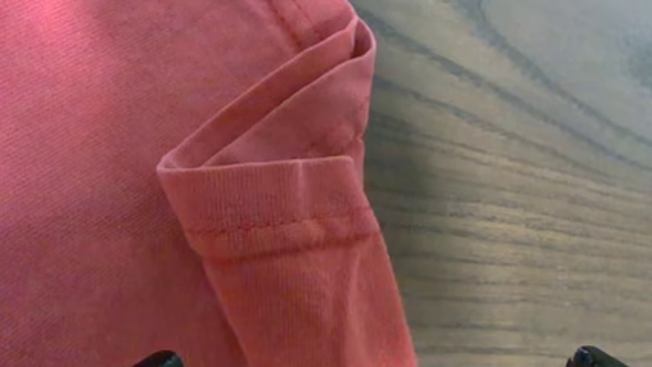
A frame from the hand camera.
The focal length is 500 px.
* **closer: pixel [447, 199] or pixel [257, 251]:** pixel [257, 251]
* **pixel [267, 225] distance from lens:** 10.4 centimeters
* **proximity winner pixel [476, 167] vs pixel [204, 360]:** pixel [204, 360]
